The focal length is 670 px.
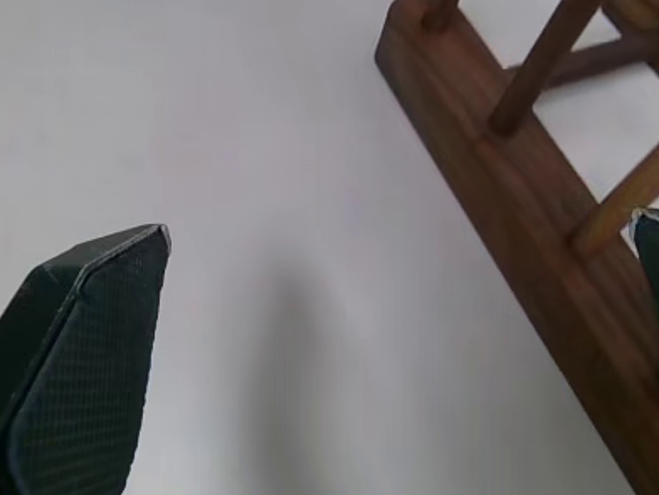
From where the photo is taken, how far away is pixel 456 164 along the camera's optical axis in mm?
184

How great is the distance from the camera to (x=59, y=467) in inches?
2.64

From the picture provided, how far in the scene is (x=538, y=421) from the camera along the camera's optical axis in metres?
0.16

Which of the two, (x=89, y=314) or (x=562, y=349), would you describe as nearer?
(x=89, y=314)

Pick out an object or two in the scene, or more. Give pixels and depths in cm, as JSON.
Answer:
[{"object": "rack", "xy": [565, 256], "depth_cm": 16.3}]

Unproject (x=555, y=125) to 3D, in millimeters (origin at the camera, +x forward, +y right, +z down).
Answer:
(205, 71, -38)

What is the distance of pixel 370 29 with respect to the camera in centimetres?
21.1

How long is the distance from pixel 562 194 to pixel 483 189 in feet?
0.07

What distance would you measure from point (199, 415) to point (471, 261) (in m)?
0.08

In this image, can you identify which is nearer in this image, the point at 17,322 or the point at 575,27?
the point at 17,322

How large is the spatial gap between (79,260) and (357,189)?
0.11 metres

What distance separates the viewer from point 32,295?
0.07 meters

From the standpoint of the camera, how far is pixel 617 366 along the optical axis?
150mm

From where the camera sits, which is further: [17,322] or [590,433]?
[590,433]

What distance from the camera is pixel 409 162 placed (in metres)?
0.19

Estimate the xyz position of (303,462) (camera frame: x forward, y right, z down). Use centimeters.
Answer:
(14.3, -0.5, 4.5)

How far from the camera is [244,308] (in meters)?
0.16
